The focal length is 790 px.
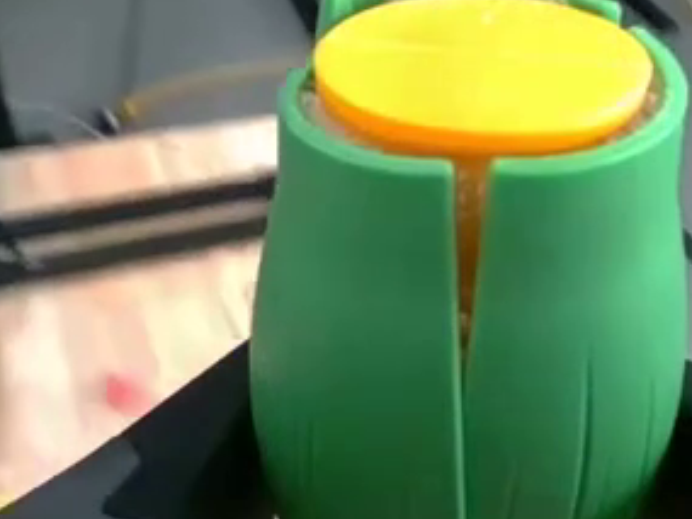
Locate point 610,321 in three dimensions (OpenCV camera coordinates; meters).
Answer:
(0.024, 0.006, 0.070)

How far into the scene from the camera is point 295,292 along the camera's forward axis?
74 mm

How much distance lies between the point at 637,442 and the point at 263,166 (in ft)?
2.551

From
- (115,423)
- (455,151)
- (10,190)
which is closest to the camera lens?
(455,151)

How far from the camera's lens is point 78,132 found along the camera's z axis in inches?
85.39

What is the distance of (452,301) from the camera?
68 millimetres

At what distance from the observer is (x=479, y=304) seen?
6.8 centimetres

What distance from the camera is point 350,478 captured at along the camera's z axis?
0.077 meters

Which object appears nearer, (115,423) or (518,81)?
(518,81)

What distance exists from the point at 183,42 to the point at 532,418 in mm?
2605

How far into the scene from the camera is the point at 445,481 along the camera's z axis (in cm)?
7.4

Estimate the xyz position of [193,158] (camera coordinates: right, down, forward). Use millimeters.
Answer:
(-161, -107, 838)

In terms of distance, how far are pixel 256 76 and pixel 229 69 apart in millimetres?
88

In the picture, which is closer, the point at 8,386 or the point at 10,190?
the point at 8,386

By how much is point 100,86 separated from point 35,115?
21.5 centimetres

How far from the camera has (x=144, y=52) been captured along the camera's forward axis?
2.451m

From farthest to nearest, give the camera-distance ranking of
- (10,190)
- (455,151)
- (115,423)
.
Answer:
(10,190), (115,423), (455,151)

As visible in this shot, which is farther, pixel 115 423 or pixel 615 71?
pixel 115 423

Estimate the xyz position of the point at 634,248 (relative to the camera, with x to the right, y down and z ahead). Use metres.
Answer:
(0.026, -0.001, 0.069)

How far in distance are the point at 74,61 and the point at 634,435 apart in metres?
2.525

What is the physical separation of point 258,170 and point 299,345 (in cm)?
76.7

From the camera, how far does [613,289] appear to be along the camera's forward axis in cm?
6.9

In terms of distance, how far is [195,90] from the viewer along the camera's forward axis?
7.711 ft
